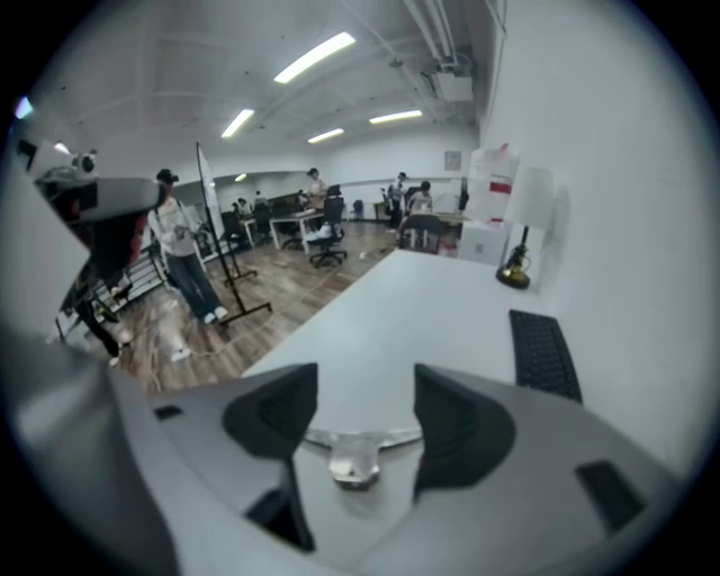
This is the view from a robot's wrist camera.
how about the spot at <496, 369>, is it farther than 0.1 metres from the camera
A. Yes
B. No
A
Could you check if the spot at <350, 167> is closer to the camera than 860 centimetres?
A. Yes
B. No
A
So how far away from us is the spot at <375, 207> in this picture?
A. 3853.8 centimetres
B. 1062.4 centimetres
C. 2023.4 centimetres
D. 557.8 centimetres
D
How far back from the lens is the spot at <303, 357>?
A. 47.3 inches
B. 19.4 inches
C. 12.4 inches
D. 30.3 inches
C
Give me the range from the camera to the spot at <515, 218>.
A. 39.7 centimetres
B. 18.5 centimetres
A
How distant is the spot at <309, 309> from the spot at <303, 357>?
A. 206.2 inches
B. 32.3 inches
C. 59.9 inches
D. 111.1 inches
C
